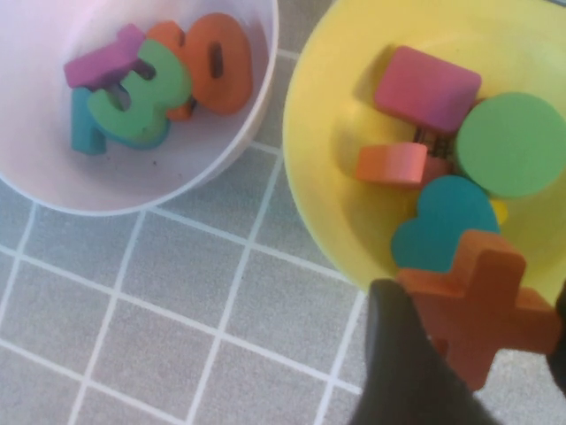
<question>how far is the orange cross near (482,302) from the point at (432,213) in real life
(Unit: cm)</question>
<answer>6.4</answer>
<question>Can you tell me whether the orange cross near (482,302) or the point at (551,124) is closer to the camera?</question>
<answer>orange cross near (482,302)</answer>
<question>Depth of the point at (221,393) from the viewer in cm?</question>
<answer>21.5</answer>
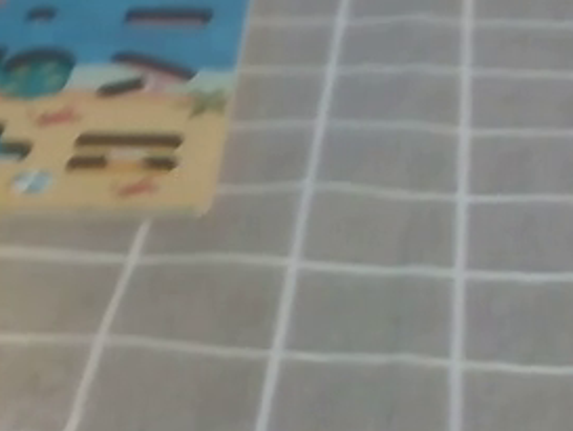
<question>how far is the point at (208,5) from the point at (9,15) in real life
(Unit: cm)</question>
<answer>7.6</answer>
<question>Can you tell me whether the point at (91,249) or the point at (550,366) is closer to the camera?</question>
<answer>point at (550,366)</answer>
<question>Depth of the point at (221,66) from the viewer in cm?</question>
<answer>45.3</answer>
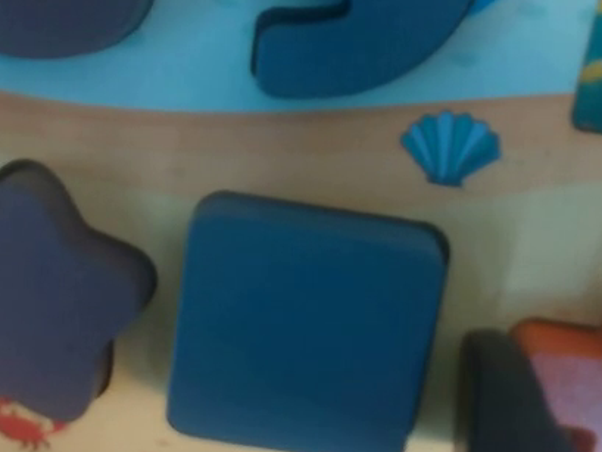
<question>how far is the blue square near (305,329) from the dark star near (11,292) in real life
(Unit: cm)</question>
<answer>3.8</answer>
<question>Depth of the dark star near (11,292) from the viewer in cm?</question>
<answer>11.5</answer>
